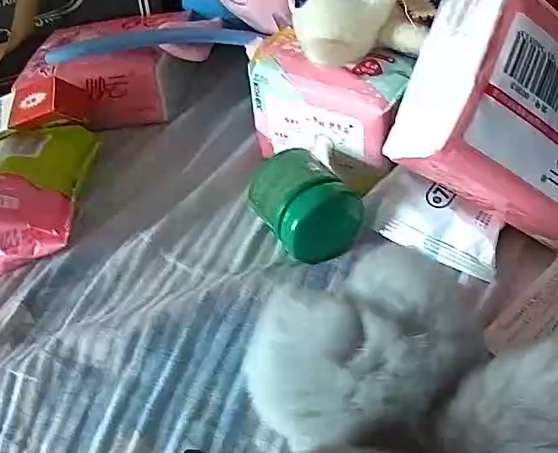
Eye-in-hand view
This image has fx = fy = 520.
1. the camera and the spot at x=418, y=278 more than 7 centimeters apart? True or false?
true
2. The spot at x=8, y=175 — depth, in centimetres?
around 26.0 centimeters
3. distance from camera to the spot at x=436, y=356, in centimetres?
around 13.9 centimeters
